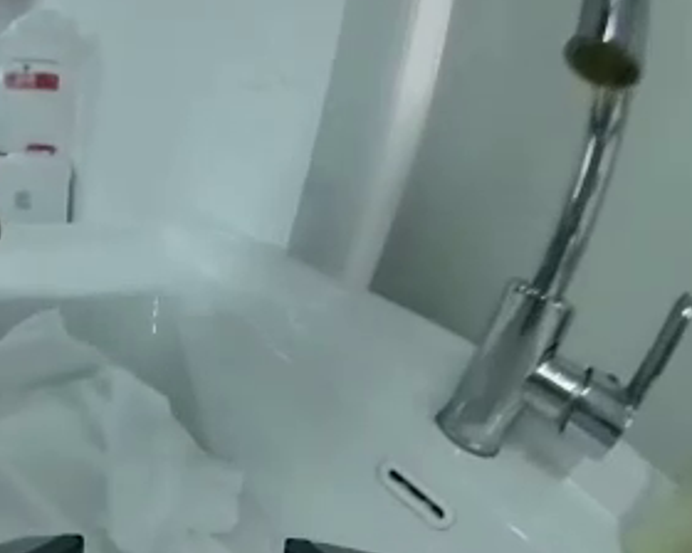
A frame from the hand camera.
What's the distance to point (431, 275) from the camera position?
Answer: I'd say 49.5 centimetres.
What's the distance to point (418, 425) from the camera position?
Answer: I'd say 23.7 centimetres.
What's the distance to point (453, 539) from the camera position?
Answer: I'd say 18.0 centimetres.
